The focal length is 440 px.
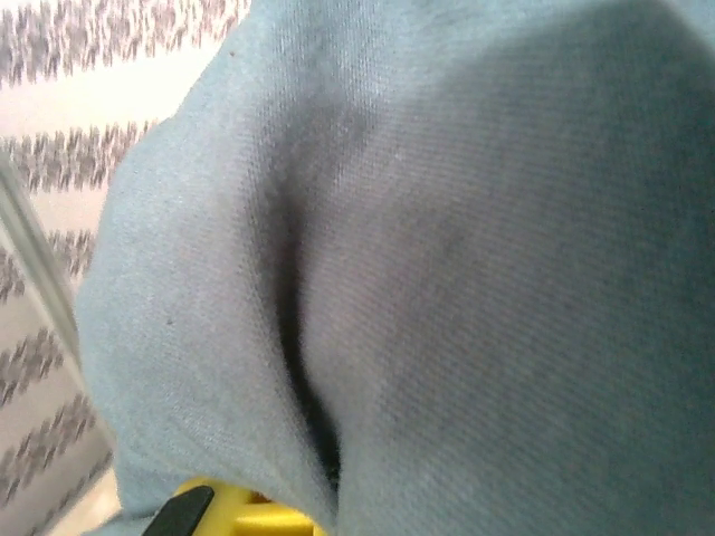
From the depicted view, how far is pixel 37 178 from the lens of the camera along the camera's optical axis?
1.960 feet

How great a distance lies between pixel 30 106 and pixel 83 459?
0.568 m

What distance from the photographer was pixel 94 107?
51.8 cm

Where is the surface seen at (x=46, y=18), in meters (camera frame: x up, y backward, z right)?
(0.282, -0.482, -0.345)

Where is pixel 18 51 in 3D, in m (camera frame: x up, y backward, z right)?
(0.260, -0.513, -0.400)

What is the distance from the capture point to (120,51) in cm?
47.5

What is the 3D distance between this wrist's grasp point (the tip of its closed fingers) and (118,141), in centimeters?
56.1

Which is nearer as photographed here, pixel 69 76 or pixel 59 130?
pixel 69 76

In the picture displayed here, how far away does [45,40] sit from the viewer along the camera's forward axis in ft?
1.627

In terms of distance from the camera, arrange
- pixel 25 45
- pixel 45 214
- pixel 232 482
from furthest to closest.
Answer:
pixel 45 214 > pixel 25 45 > pixel 232 482

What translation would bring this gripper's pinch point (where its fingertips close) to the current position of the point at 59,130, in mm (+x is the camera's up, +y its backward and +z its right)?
(216, -456, -377)

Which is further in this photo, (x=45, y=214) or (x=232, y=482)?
(x=45, y=214)

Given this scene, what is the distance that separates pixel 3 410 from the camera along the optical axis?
62.9 centimetres

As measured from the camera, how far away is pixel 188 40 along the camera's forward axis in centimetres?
44.7

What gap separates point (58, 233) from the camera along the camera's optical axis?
0.637 meters

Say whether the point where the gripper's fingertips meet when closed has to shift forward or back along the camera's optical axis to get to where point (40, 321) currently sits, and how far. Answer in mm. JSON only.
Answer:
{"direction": "forward", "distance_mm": 581}

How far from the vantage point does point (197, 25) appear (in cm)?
43.6

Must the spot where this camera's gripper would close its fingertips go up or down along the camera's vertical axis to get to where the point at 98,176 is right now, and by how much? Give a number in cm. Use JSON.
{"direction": "up", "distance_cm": 16.0}

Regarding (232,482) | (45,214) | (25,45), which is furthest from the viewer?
(45,214)

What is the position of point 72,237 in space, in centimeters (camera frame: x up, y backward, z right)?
(5.2, -63.3, -41.5)

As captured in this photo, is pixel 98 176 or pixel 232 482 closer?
pixel 232 482

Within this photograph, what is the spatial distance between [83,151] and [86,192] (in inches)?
2.31

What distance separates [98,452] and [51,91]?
602mm

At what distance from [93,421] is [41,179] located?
0.424 m

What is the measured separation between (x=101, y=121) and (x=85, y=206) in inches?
5.20

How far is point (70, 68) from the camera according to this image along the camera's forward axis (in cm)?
50.2

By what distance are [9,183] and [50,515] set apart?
51.9 centimetres
